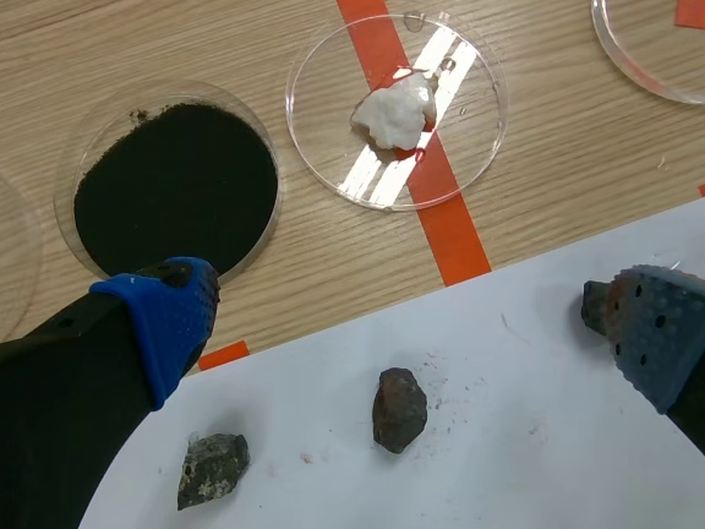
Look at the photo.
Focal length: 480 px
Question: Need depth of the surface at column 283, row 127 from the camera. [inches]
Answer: 8.0 inches.

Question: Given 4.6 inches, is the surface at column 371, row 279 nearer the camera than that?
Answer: No.

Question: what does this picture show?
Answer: two robot grippers are over a wooden table with dark rocks on white paper and clear round dishes, one with black powder and one with a white lump.

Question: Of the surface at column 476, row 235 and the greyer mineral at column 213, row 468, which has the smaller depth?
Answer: The greyer mineral at column 213, row 468.

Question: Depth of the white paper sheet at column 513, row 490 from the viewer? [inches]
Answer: 6.9 inches.

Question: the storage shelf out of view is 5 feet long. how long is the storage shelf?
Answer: the storage shelf is 5 feet long.

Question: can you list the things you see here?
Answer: there are two gripper fingers, dark rocks, a white lump, black powder, clear round dishes, orange tape, white paper and a wooden table.

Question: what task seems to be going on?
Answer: it looks like a robot is picking up or sorting rock samples.

